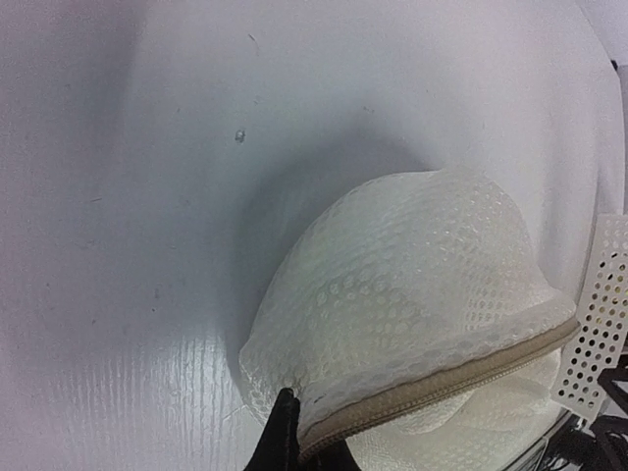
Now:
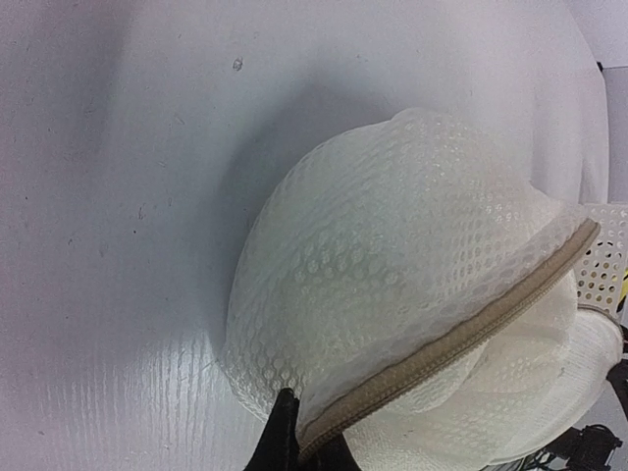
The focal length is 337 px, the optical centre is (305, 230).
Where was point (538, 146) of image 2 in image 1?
[552, 166]
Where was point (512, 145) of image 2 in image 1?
[526, 171]
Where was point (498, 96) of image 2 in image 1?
[512, 122]
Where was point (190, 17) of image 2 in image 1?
[187, 86]
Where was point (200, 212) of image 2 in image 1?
[213, 287]
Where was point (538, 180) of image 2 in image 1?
[552, 200]
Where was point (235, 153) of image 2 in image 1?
[244, 228]
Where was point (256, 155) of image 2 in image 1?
[264, 227]
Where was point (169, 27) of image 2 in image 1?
[166, 101]
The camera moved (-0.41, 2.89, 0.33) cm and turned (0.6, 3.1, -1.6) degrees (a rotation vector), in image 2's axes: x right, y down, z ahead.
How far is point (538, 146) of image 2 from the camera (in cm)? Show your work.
In image 1: (552, 166)
Lens distortion: too large to triangulate
Estimated depth ≈ 26.3 cm
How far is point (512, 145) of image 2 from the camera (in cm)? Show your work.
In image 1: (526, 171)
Lens distortion: too large to triangulate
Estimated depth ≈ 23.3 cm
